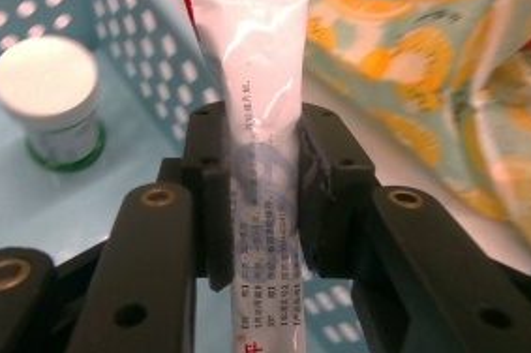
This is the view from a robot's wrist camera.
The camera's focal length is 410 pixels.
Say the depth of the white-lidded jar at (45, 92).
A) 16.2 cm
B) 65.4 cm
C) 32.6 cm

A

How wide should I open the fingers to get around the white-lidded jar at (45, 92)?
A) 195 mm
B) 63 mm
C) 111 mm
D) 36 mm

D

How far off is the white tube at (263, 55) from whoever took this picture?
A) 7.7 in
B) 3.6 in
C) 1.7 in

B

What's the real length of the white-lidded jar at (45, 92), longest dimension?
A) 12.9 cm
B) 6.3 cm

B

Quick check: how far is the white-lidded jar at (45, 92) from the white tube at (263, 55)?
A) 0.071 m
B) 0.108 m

B

